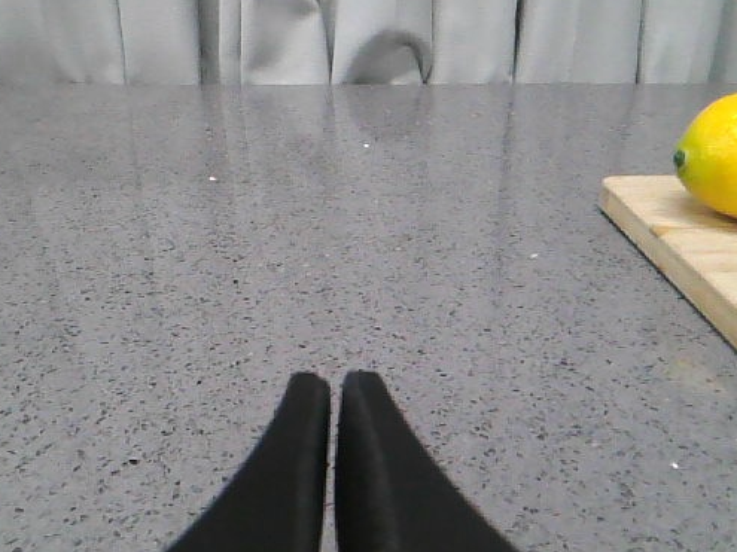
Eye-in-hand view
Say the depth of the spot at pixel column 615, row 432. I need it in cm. 25.3 centimeters.
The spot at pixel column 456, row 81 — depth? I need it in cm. 71.4 centimeters.
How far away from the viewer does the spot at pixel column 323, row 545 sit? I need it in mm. 212 millimeters.
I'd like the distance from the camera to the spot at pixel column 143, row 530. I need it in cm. 21.0 centimeters.
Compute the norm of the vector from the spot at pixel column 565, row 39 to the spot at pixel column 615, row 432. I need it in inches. 20.9 inches.
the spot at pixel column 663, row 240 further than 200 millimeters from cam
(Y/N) Y.
